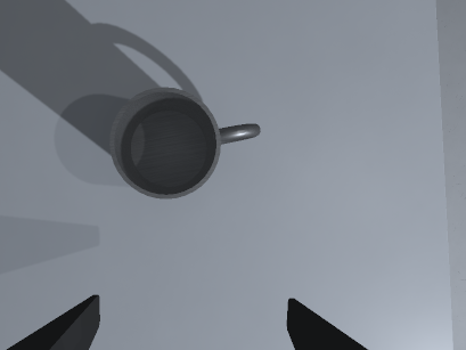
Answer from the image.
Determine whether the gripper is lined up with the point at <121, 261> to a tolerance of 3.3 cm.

No

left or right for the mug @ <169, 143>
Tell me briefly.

Should be left.

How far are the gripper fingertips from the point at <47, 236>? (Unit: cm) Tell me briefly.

I estimate 22.2 cm.

